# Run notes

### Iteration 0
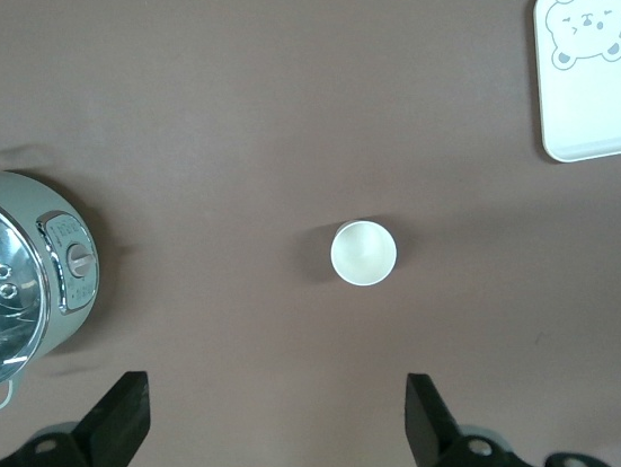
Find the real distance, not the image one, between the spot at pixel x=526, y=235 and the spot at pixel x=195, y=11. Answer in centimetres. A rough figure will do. 52 cm
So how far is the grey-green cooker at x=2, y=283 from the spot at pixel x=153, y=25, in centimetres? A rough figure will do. 36 cm

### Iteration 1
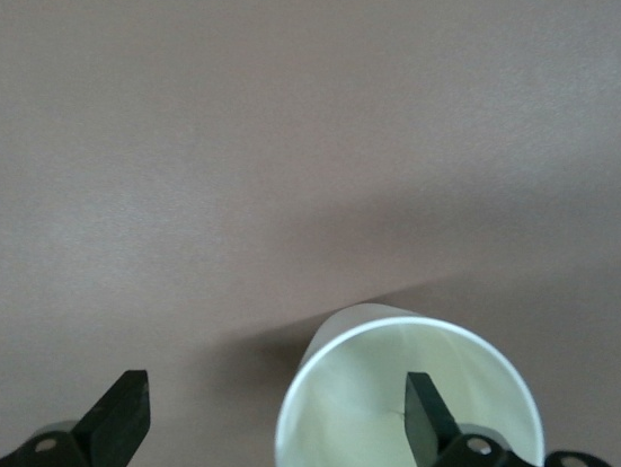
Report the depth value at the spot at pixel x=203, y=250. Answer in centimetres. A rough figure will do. 20 cm
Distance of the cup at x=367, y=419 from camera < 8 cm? no
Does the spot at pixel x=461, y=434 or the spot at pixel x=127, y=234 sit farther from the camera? the spot at pixel x=127, y=234
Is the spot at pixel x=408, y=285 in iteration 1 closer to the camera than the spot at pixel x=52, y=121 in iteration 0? yes
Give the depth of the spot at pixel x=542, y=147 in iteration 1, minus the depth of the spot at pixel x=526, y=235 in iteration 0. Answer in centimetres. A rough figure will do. -39 cm

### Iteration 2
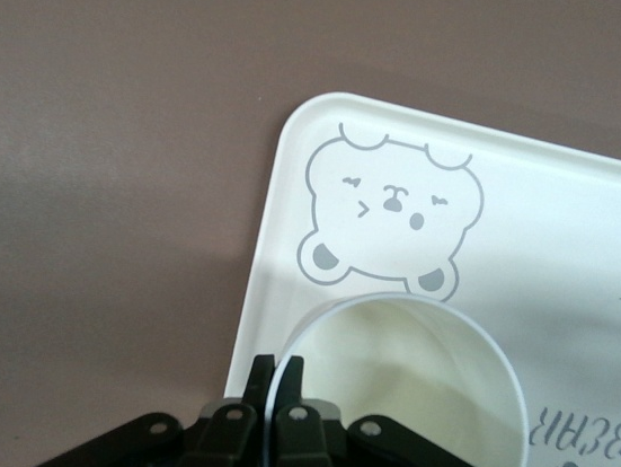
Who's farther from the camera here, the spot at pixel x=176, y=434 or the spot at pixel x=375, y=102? the spot at pixel x=375, y=102
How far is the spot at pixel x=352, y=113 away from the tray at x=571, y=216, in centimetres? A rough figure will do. 14 cm
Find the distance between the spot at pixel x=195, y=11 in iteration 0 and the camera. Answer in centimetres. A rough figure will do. 54 cm
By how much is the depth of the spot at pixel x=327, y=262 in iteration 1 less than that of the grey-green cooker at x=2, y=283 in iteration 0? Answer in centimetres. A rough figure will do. 29 cm
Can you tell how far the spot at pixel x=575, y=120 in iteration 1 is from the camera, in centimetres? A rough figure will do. 21 cm
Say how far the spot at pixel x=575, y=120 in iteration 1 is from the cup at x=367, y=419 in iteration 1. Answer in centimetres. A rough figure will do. 17 cm
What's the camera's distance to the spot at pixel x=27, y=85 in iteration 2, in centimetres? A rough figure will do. 23 cm
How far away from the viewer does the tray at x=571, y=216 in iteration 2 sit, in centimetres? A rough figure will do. 26 cm
